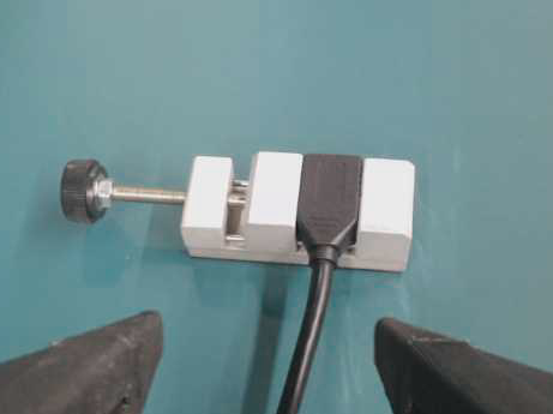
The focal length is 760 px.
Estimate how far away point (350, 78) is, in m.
0.262
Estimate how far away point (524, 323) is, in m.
0.216
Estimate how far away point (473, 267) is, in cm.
22.6
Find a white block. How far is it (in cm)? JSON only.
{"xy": [204, 215], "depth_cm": 21.7}
